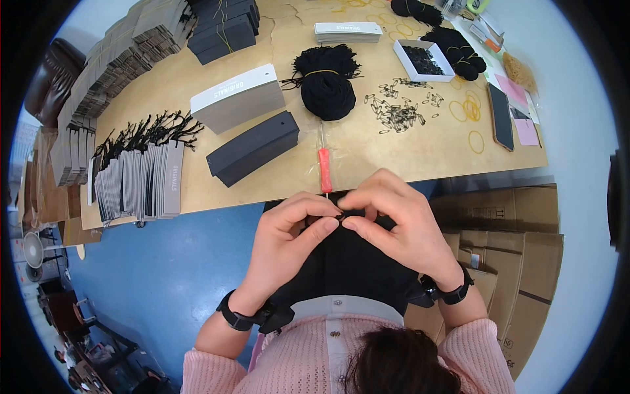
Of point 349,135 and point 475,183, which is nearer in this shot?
point 349,135

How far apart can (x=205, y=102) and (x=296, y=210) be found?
19.3cm

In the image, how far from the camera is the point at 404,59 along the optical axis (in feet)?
0.95

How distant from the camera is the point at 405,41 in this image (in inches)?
11.63

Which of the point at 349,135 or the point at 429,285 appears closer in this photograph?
the point at 429,285

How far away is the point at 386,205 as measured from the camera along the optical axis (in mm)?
181

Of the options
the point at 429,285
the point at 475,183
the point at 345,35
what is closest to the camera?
the point at 429,285

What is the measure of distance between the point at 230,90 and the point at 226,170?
109 millimetres

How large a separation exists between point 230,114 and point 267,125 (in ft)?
0.24

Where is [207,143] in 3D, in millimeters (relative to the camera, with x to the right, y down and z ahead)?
(-187, -100, 299)

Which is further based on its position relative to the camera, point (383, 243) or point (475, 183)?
point (475, 183)

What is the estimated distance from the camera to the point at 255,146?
0.786 ft

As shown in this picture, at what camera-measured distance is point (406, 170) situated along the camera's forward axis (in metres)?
0.29

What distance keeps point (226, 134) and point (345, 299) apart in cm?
36.8

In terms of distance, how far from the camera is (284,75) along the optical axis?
307mm

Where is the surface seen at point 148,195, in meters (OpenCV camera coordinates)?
(-0.300, -0.010, 0.268)

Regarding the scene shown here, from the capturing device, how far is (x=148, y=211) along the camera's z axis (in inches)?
10.50

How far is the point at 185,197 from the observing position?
299 mm

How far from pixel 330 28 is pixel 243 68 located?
18.4 cm

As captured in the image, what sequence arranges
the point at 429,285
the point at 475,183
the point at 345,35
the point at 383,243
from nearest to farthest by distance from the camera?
the point at 383,243 < the point at 429,285 < the point at 345,35 < the point at 475,183

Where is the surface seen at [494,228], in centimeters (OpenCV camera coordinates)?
(69.3, 10.3, 54.9)

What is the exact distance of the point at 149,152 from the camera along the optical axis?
0.27 m

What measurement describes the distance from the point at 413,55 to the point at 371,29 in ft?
0.34
